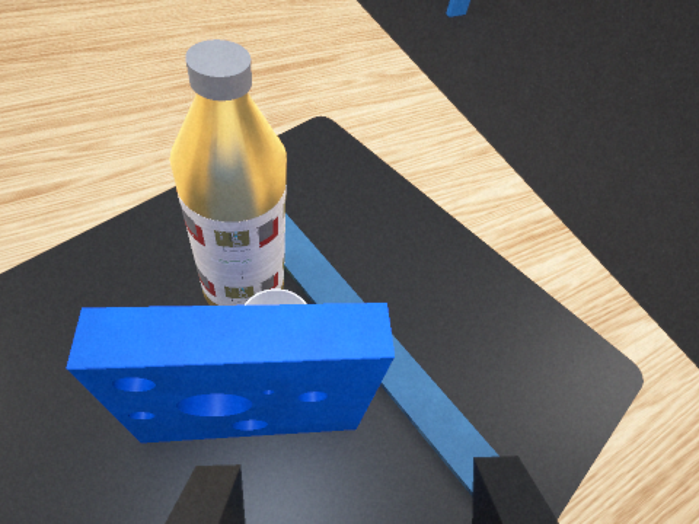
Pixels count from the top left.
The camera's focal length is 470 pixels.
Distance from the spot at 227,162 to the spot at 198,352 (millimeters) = 99
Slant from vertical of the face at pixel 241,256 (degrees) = 0
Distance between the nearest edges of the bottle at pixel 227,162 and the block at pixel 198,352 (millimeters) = 61
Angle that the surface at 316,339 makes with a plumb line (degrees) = 90
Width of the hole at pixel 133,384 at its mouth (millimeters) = 19
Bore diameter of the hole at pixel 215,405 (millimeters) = 41
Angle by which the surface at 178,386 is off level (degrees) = 90
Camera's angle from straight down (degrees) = 35
